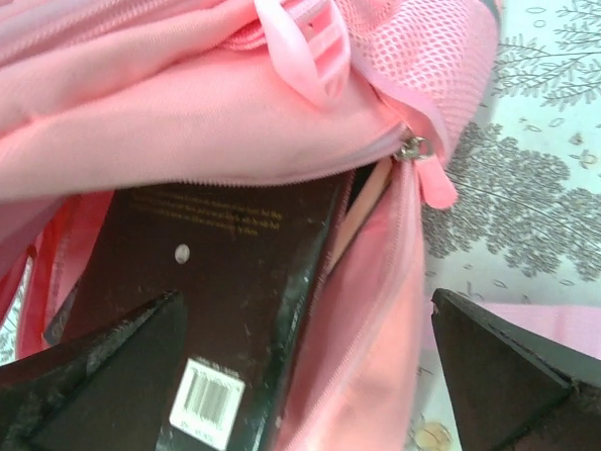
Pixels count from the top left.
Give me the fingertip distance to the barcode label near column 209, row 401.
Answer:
Around 3.5 inches
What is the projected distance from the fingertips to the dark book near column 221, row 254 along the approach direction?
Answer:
Around 2.3 inches
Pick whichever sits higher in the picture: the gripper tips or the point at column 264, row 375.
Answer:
The gripper tips
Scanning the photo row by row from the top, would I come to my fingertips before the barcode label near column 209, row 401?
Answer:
Yes
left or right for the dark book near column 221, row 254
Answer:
Left
